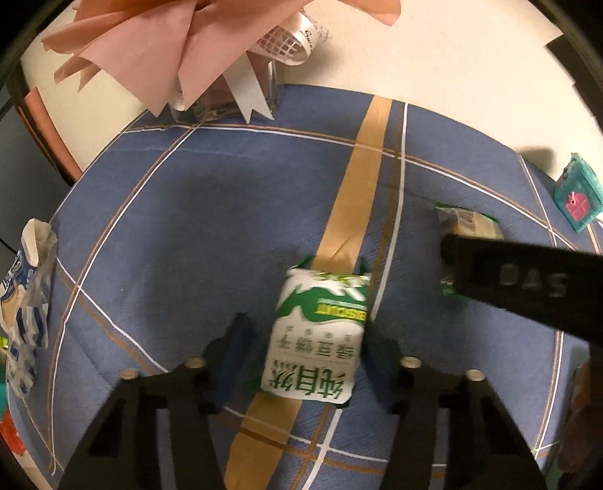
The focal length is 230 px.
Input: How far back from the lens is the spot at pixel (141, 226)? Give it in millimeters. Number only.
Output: 158
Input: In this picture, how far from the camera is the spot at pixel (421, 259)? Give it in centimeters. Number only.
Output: 13.3
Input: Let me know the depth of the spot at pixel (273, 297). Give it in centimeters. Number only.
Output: 12.7
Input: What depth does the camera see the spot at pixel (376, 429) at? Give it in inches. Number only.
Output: 3.6
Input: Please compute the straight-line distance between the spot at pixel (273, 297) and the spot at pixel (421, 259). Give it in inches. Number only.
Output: 3.7
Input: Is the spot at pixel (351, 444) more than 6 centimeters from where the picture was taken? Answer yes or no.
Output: Yes
